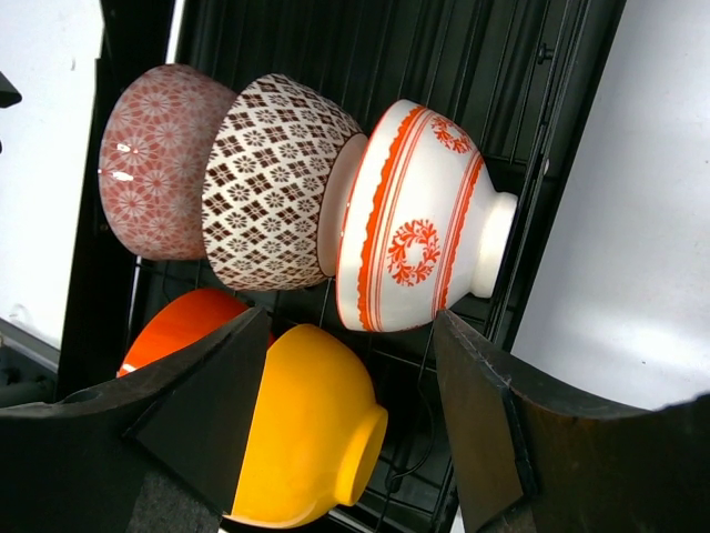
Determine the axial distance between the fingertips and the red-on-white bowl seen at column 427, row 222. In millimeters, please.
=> 38 mm
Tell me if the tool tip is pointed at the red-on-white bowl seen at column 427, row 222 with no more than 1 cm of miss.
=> no
